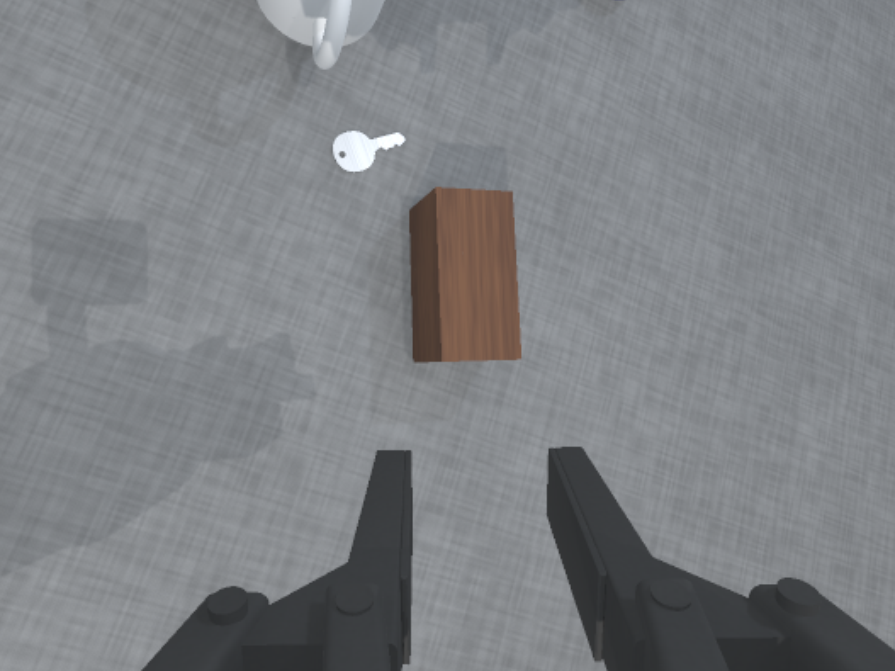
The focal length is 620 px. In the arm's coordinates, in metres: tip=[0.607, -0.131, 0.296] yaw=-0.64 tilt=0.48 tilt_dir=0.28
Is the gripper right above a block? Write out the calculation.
Block: at (464, 276)
Going straight down, the gripper lands at: (315, 407)
Error right in the image ≈ 0.068 m
Error up in the image ≈ 0.066 m
Image right, in the arm's axes = (cos(yaw), sin(yaw)) = (cos(-0.64), sin(-0.64)) = (0.802, -0.597)
Image up, in the arm's axes = (-sin(yaw), cos(yaw)) = (0.597, 0.802)
Move = error right × image right + error up × image up = 0.068 × (0.802, -0.597) + 0.066 × (0.597, 0.802) = (0.094, 0.012) m
New position = tip + move = (0.607, -0.131) + (0.094, 0.012) = (0.701, -0.119) m
Distance to move = √(0.094² + 0.012²) = 0.095 m
Lined up (within 0.02 m)? 0.095 ≥ 0.02, so no
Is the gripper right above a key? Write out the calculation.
Key: at (360, 150)
Going straight down, the gripper lands at: (315, 407)
Error right in the image ≈ 0.025 m
Error up in the image ≈ 0.144 m
Image right, in the arm's axes = (cos(yaw), sin(yaw)) = (cos(-0.64), sin(-0.64)) = (0.802, -0.597)
Image up, in the arm's axes = (-sin(yaw), cos(yaw)) = (0.597, 0.802)
Move = error right × image right + error up × image up = 0.025 × (0.802, -0.597) + 0.144 × (0.597, 0.802) = (0.106, 0.101) m
New position = tip + move = (0.607, -0.131) + (0.106, 0.101) = (0.713, -0.030) m
Distance to move = √(0.106² + 0.101²) = 0.146 m
Lined up (within 0.02 m)? 0.146 ≥ 0.02, so no
